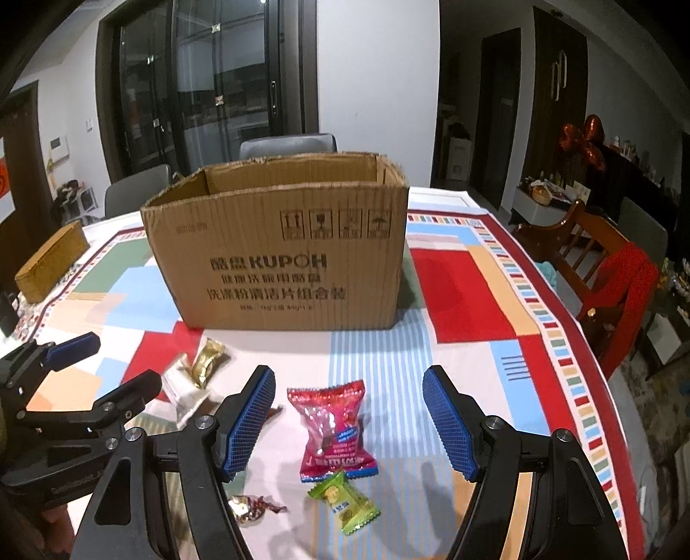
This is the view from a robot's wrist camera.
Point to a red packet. (334, 429)
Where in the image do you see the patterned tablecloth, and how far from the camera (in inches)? (475, 302), 12.1 inches
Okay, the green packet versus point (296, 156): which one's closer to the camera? the green packet
